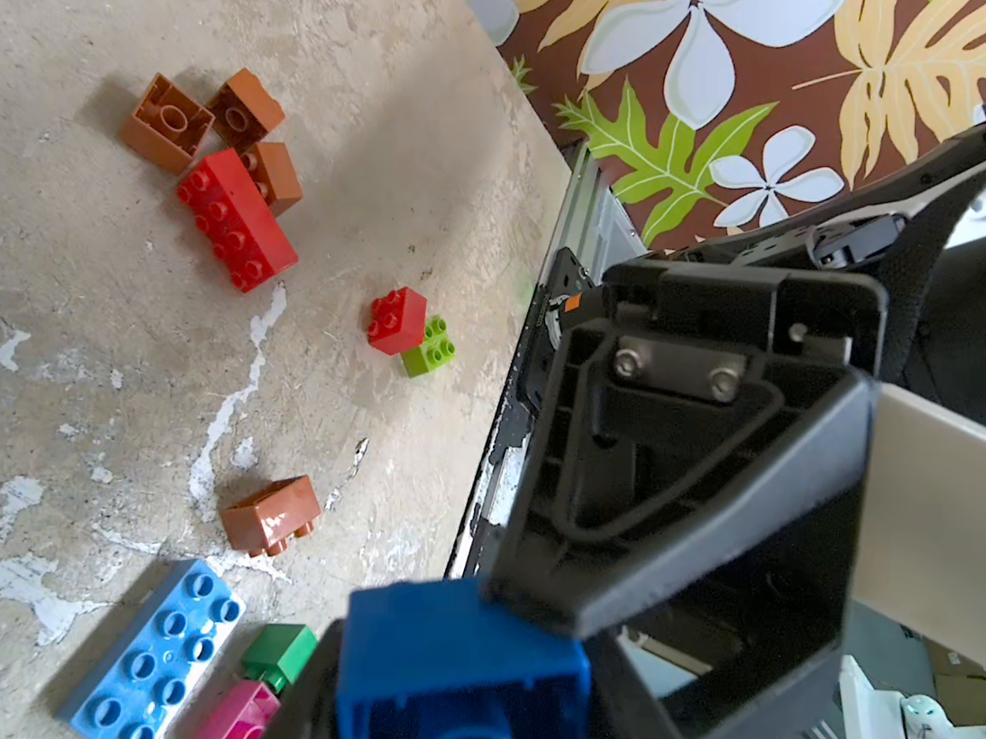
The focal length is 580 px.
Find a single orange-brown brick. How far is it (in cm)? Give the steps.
Location: (273, 517)
Edge pixels: (259, 491), (289, 546)
Size in pixels = √((289 - 259)² + (546 - 491)²) = 63 px
Actual size ≈ 2.7 cm
Distance = focal length · actual size / size in pixels = 580 · 2.7 / 63 = 24.9 cm
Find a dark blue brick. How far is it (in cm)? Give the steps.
Location: (466, 706)
Edge pixels: (336, 712), (588, 712)
Size in pixels = 588 - 336 = 252 px
Actual size ≈ 3.2 cm
Distance = focal length · actual size / size in pixels = 580 · 3.2 / 252 = 7.4 cm
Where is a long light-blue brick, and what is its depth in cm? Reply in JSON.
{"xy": [154, 665], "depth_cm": 21.8}
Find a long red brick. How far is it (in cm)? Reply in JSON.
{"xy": [238, 233], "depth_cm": 29.3}
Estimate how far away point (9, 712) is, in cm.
20.2
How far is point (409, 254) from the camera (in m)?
0.433
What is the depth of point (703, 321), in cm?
14.3
